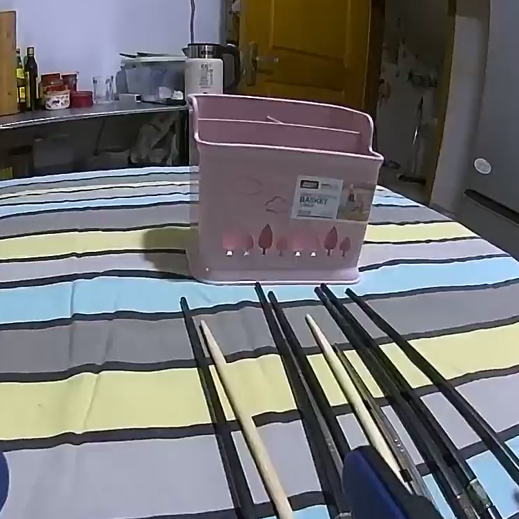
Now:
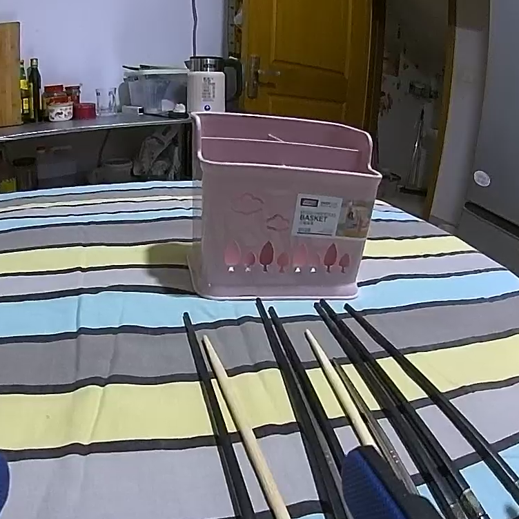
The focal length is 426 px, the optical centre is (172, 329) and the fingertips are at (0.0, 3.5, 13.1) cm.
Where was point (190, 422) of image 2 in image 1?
[187, 410]
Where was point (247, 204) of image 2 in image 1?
[245, 186]
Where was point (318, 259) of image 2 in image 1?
[318, 242]
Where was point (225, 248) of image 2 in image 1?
[223, 231]
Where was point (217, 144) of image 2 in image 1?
[214, 126]
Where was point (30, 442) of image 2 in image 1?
[21, 431]
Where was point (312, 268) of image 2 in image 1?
[312, 252]
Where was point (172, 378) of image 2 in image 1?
[169, 364]
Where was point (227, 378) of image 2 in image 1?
[225, 364]
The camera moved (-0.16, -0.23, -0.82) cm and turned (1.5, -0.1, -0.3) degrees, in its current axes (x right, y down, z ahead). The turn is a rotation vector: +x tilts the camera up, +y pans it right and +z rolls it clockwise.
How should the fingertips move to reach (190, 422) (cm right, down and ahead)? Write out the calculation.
In image 1: (187, 410)
Lens distortion: small
Corrected for the turn = (187, 410) rotated by (-1.5, 0.1, 0.3) degrees = (187, 422)
Disparity in x = 187 - 190 = -3 px, too small to triangulate
Depth by eye ≈ 22.6 cm
Right of the camera = (x - centre x) * depth / focal length = (190 - 172) * 22.6 / 426 = 1.0 cm
Down from the camera = (y - centre y) * depth / focal length = (422 - 329) * 22.6 / 426 = 4.9 cm
From the fingertips = (right, down, depth) - fingertips = (1.0, 4.9, 22.6) - (0.0, 3.5, 13.1) = (1.0, 1.4, 9.5) cm
Would the fingertips close on that exact spot? no
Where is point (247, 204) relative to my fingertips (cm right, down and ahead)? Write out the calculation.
In image 1: (245, 186)
Lens distortion: small
Corrected for the turn = (245, 186) rotated by (-1.5, 0.1, 0.3) degrees = (246, 199)
Disparity in y = 199 - 204 = -5 px, too small to triangulate
Depth by eye ≈ 29.9 cm
Right of the camera ≈ 5.5 cm
Down from the camera ≈ -9.1 cm
From the fingertips = (right, down, depth) - fingertips = (5.5, -9.1, 29.9) - (0.0, 3.5, 13.1) = (5.5, -12.6, 16.8) cm
Would the fingertips close on that exact spot? no
